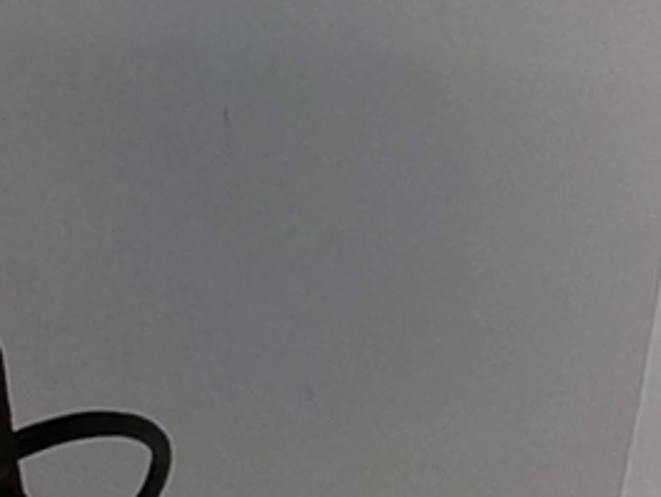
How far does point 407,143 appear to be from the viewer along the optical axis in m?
0.56

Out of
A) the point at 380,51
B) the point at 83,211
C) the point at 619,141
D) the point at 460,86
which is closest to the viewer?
the point at 83,211

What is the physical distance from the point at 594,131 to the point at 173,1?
350mm

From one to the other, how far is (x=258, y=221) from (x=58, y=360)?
145 mm

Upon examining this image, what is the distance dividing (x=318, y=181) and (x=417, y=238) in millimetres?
89

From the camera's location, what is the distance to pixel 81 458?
495 millimetres

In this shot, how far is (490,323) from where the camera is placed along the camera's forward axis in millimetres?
628

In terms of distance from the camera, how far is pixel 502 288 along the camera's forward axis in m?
0.63

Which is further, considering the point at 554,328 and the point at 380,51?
the point at 554,328

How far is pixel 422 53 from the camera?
549 mm

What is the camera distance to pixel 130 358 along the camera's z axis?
1.625 feet

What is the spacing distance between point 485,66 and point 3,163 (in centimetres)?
32.5

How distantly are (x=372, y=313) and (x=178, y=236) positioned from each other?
15.0 centimetres

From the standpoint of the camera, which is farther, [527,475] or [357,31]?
[527,475]

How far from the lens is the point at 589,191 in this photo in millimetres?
653

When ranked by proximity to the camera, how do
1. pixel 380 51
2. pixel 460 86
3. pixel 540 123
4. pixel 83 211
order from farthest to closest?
1. pixel 540 123
2. pixel 460 86
3. pixel 380 51
4. pixel 83 211

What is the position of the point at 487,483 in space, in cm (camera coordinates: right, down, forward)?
(12.5, 18.9, 66.3)

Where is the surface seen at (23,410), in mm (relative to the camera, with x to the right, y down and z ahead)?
(-178, 94, 470)

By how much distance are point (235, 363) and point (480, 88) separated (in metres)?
0.25

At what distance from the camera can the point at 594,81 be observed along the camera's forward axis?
63.1cm

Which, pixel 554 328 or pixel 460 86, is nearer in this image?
pixel 460 86

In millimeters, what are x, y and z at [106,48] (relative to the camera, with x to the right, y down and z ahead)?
(-123, -107, 447)

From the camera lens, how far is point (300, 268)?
538 millimetres
